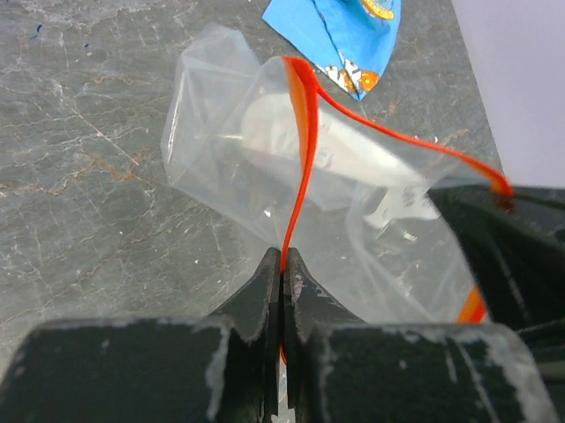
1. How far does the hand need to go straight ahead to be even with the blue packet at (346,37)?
37.7 cm
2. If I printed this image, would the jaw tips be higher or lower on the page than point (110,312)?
higher
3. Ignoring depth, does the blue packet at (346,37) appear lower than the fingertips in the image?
no
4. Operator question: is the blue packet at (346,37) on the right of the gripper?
yes
